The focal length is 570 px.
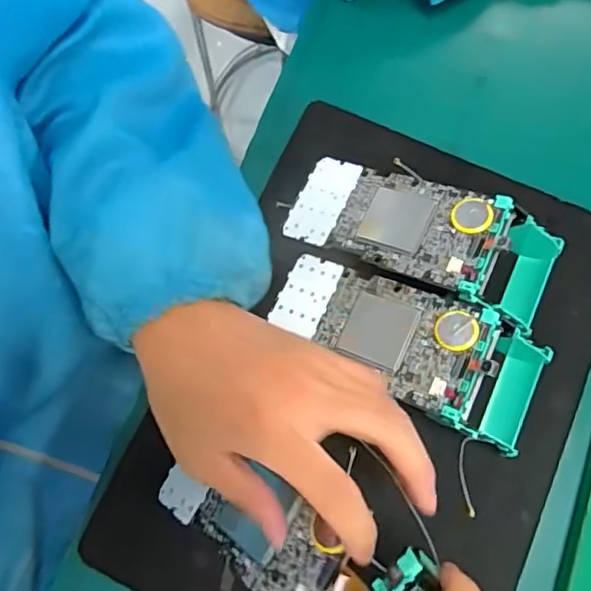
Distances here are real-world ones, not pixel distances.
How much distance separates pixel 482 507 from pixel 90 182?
29.3 cm

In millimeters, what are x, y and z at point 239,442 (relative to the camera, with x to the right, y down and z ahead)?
(-24, 63, 248)

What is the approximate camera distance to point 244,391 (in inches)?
9.61

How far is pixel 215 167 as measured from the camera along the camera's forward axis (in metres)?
0.310

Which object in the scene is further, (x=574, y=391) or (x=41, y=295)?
(x=574, y=391)

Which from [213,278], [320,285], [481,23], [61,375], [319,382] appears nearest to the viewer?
[319,382]

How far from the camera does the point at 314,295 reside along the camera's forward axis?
37.8 cm

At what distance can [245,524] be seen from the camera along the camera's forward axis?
0.317 meters

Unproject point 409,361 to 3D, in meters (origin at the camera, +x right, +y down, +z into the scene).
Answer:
(0.067, 0.039, 0.340)

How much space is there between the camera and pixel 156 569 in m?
0.345

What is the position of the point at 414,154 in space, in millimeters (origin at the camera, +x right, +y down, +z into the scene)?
(85, -102, 413)

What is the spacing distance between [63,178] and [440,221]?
0.723 feet

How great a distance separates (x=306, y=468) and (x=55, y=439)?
0.217 meters

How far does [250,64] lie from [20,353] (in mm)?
1118

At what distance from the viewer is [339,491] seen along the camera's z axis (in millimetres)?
234

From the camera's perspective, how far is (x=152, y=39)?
0.349 m

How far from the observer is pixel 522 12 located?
473 mm

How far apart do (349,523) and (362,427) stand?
39 mm

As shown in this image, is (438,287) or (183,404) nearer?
(183,404)

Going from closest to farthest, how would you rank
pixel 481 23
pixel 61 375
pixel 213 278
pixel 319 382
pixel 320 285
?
pixel 319 382, pixel 213 278, pixel 61 375, pixel 320 285, pixel 481 23

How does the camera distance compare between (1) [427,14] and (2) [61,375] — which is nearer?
(2) [61,375]

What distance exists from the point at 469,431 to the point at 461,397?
0.78 inches

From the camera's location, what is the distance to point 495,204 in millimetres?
355
